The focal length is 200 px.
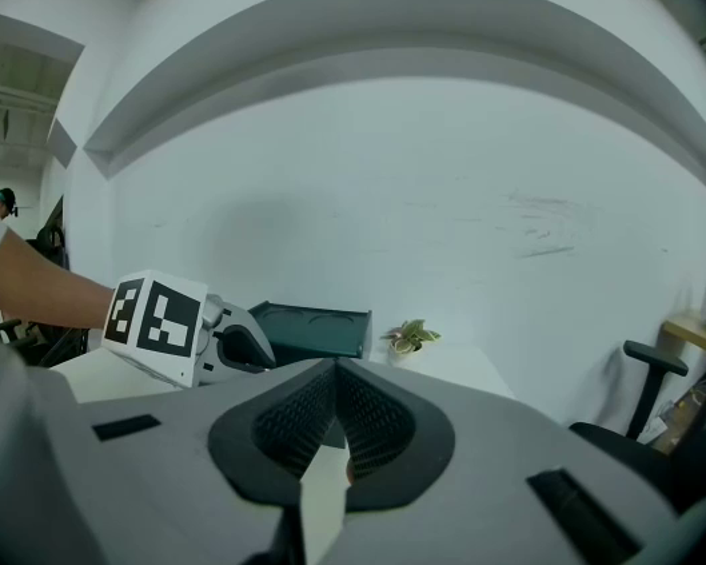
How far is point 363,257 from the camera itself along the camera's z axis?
39.1 centimetres

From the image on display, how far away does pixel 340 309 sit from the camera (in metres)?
0.419

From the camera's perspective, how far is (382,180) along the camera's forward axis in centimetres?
35.3

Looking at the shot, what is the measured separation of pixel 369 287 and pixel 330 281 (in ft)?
0.264

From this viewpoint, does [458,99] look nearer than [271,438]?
No

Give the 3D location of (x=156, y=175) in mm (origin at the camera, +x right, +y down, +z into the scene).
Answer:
(-657, -344, 435)

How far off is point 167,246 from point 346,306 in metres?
0.594

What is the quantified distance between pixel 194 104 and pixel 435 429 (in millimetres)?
826

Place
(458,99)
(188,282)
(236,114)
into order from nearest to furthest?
(188,282)
(458,99)
(236,114)

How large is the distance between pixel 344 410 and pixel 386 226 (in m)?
0.333

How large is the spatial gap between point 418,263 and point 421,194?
0.132 m

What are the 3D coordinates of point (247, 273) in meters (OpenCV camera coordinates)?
(-0.252, -0.019, 0.443)

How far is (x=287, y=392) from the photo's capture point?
0.226 feet

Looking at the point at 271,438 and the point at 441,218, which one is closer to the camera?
the point at 271,438

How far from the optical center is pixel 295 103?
1.099 feet

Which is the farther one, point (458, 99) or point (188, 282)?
point (458, 99)

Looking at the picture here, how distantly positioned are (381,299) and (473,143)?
0.363 m

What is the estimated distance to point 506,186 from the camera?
1.044ft

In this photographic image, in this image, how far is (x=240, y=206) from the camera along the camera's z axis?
16.09 inches

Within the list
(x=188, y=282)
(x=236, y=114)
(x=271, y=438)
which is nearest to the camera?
(x=271, y=438)

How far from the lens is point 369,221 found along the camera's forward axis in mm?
374

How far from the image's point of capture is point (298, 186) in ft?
1.242

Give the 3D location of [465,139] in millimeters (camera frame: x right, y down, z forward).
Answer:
(225, -270, 310)
